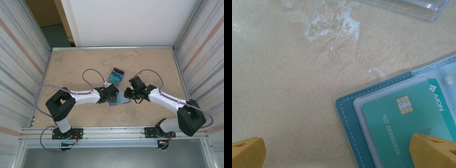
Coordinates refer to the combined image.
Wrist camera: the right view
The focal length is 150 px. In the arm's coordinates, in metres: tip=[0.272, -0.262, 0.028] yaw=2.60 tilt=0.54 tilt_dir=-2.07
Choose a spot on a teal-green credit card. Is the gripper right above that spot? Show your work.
Teal-green credit card: at (392, 127)
Spot straight below the gripper: (336, 137)
Offset right in the image ≈ 0.037 m
Offset up in the image ≈ 0.010 m
Image right, in the arm's axes = (cos(yaw), sin(yaw)) = (cos(2.60), sin(2.60)) = (-0.857, 0.516)
Image up, in the arm's axes = (-sin(yaw), cos(yaw)) = (-0.516, -0.857)
Move = offset right × image right + offset up × image up = 0.037 × (-0.857, 0.516) + 0.010 × (-0.516, -0.857) = (-0.037, 0.011) m
Target = tip + move = (0.272, -0.262) + (-0.037, 0.011) = (0.235, -0.251) m
Length of the move = √((-0.037)² + 0.011²) = 0.039 m
Lined up (within 0.02 m)? 0.039 ≥ 0.02, so no
